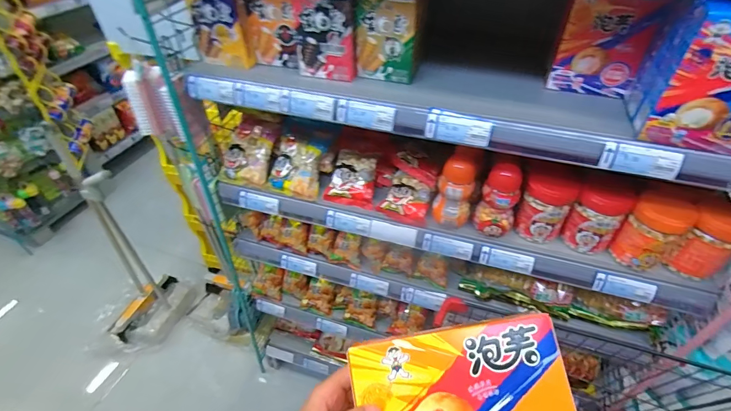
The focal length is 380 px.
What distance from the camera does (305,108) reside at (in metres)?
0.627

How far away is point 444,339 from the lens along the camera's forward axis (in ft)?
0.994

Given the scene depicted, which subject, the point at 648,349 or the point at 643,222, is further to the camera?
the point at 648,349

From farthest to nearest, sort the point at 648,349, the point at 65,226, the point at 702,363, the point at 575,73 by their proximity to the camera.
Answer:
the point at 65,226, the point at 648,349, the point at 702,363, the point at 575,73

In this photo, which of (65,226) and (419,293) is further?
(65,226)

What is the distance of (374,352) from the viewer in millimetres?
302

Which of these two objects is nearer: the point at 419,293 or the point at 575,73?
the point at 575,73

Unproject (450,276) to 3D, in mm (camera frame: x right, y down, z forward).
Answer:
(193, 162, 872)

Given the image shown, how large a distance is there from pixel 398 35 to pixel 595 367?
898mm

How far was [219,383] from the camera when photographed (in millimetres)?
1655

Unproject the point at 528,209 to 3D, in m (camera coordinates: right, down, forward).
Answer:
(0.294, 0.006, 0.688)

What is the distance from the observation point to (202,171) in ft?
2.718

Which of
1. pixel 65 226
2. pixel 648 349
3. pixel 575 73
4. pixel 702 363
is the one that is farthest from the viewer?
pixel 65 226

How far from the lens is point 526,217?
70.0 cm

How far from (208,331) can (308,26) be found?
143.1cm

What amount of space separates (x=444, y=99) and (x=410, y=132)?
0.109m

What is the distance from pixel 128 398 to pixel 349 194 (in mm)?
1436

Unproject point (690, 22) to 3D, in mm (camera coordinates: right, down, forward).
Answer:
(380, -214, 446)

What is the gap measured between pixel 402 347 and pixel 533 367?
0.100 meters

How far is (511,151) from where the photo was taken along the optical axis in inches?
22.29

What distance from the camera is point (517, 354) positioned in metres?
0.292

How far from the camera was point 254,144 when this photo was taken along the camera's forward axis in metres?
0.841

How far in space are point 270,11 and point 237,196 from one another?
0.386 m
